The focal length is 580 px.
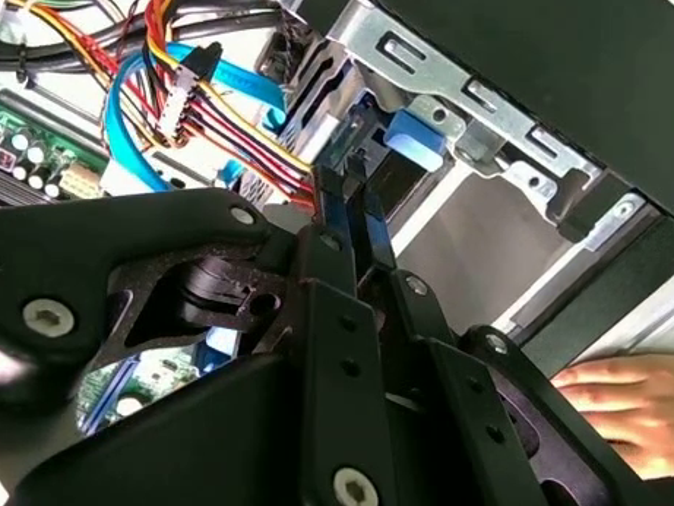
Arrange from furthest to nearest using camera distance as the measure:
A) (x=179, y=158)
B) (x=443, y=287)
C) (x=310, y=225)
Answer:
(x=179, y=158), (x=443, y=287), (x=310, y=225)

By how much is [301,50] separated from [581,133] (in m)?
0.15

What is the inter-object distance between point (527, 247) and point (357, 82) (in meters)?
0.09

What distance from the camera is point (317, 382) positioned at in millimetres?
78

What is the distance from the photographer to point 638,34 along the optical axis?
0.454 ft

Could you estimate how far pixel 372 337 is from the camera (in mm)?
94

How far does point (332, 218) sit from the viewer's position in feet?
0.43

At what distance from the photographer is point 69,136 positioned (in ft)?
1.00

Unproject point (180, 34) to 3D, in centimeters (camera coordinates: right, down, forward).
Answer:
(-6.1, -8.6, 22.2)

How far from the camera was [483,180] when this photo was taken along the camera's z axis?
27.9 cm

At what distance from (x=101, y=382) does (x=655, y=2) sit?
38.1cm

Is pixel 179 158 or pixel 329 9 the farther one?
pixel 179 158

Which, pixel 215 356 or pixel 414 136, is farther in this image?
pixel 215 356

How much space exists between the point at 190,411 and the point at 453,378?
1.73 inches

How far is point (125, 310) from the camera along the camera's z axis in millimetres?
95

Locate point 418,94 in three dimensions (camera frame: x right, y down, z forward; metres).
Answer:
(0.022, -0.042, 0.156)

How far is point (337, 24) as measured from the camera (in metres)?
0.14

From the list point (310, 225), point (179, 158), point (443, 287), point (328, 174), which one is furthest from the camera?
point (179, 158)

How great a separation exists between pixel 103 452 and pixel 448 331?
7.5 cm

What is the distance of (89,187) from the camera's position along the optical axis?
0.31m

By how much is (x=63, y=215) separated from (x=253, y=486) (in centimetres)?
4.9

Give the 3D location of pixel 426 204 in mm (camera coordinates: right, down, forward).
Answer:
(27, -15, 180)

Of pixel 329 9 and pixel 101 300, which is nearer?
pixel 101 300
